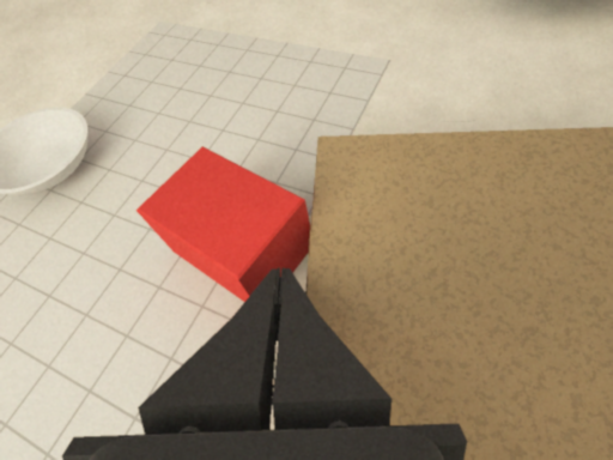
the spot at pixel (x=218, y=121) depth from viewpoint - 0.274 metres
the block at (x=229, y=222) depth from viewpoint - 0.170 metres
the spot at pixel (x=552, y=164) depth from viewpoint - 0.185 metres
